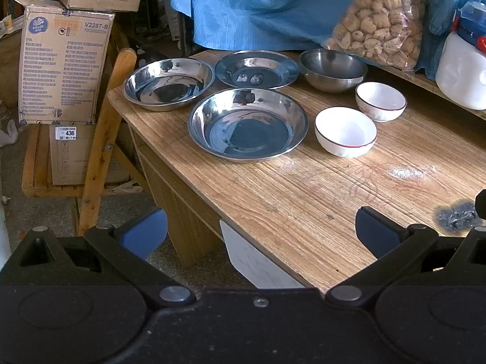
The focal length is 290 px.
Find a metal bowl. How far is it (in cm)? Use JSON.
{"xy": [237, 124], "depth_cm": 42.3}
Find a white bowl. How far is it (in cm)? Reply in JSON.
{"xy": [346, 133], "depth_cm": 40.6}
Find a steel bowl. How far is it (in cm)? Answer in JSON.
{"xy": [335, 67], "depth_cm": 52.3}
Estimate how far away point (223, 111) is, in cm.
44.5
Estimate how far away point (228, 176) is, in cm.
36.1
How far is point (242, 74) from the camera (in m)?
0.56
